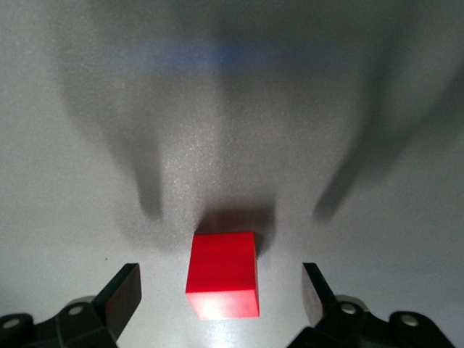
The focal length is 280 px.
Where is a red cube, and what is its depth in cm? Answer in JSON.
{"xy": [221, 291], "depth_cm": 13.9}
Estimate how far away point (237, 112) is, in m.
0.110
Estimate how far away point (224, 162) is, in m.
0.128
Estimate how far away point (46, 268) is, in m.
0.204
